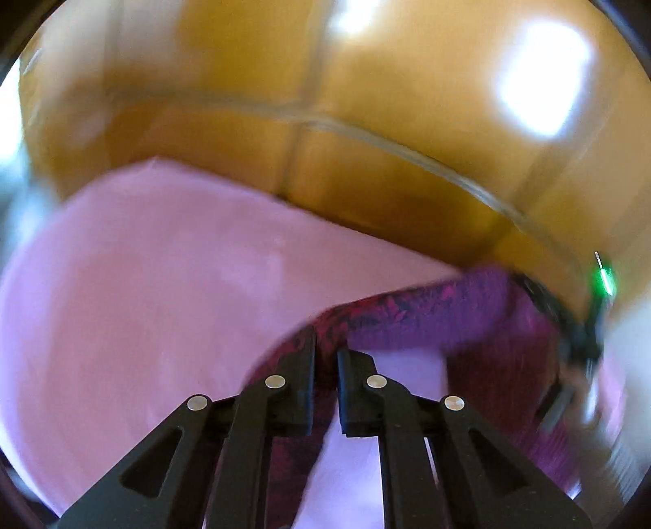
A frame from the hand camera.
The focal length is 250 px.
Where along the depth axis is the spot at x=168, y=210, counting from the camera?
31.7 cm.
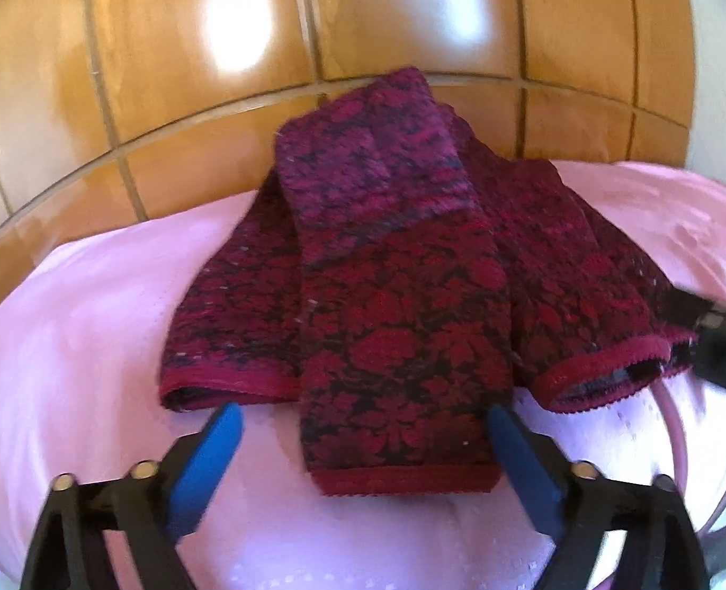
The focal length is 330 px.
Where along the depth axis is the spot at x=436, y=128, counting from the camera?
23.0 cm.
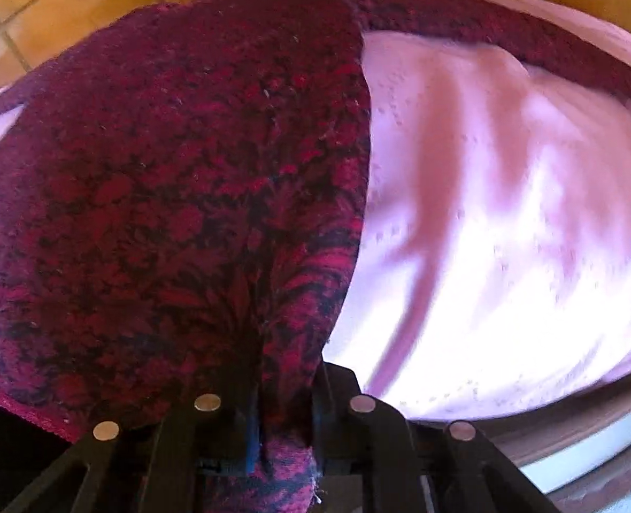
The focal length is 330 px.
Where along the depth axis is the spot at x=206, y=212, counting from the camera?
13.6 cm.
